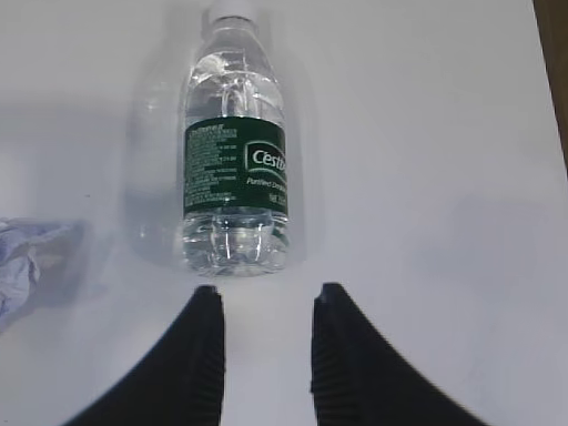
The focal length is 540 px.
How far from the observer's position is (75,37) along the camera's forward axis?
356mm

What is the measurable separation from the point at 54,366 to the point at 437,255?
244 millimetres

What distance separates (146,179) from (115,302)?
0.254 ft

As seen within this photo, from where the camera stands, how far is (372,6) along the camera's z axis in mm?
412

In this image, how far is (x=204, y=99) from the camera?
0.32 metres

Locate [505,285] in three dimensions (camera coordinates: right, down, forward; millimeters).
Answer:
(148, 48, 372)

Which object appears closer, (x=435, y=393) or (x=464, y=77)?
(x=435, y=393)

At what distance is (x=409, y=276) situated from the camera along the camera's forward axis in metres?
0.36

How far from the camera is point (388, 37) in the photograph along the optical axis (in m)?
0.41

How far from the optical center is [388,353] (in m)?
0.09

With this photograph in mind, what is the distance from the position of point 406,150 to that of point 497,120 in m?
0.08

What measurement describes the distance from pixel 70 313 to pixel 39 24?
190mm

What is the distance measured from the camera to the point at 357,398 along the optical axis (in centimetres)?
7.7

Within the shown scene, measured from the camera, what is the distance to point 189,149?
30.8 cm

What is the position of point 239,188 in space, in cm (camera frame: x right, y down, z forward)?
(-2.4, -1.3, 29.1)

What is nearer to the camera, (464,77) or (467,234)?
(467,234)

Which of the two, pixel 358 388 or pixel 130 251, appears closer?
pixel 358 388
